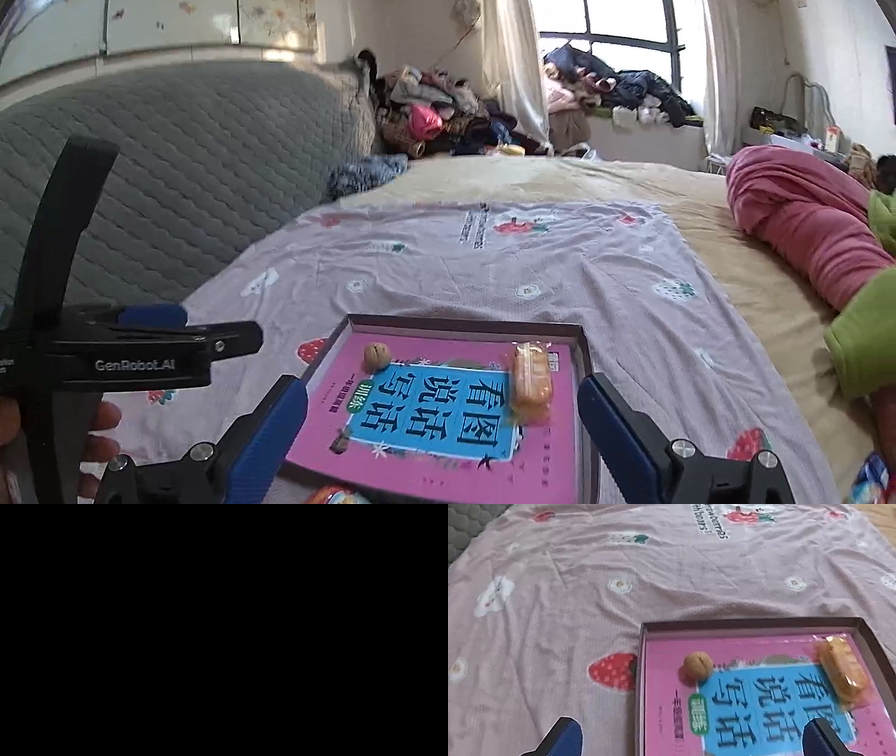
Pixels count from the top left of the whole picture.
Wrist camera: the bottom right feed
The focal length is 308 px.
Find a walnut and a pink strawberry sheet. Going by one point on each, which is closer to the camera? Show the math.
Walnut: at (698, 667), depth ~ 32.7 cm
Pink strawberry sheet: at (651, 575), depth ~ 46.0 cm
Compare the depths: 32.7 < 46.0
Closer to the camera: walnut
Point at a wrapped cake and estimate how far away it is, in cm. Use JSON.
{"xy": [842, 677], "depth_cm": 32.3}
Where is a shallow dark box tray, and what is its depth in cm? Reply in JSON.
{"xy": [890, 677], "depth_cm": 32.6}
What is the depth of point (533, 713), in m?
0.29
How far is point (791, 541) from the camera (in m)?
0.56
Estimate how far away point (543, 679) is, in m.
0.33
